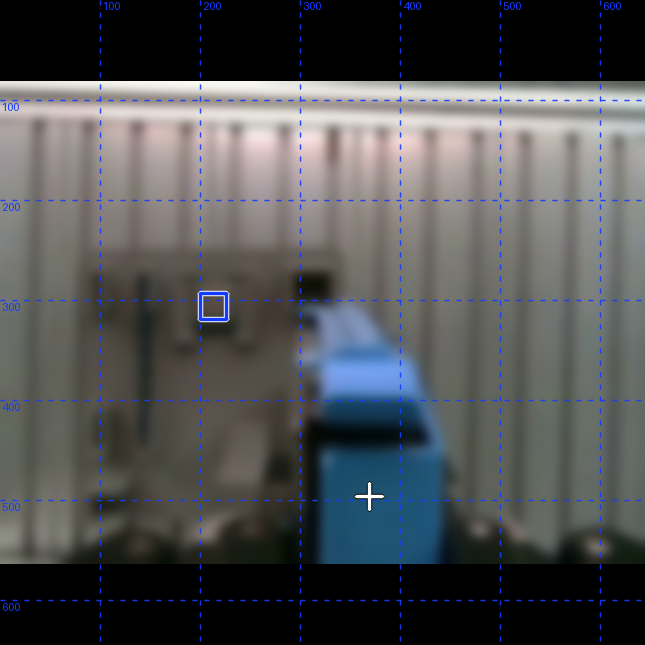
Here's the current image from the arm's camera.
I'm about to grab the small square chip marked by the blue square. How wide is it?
Approximately 3.2 centimeters.
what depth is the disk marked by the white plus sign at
Somewhere near 11.0 centimeters.
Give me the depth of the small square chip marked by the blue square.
That's 51.0 centimeters.
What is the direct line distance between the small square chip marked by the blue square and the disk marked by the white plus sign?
I'd say 40.9 centimeters.
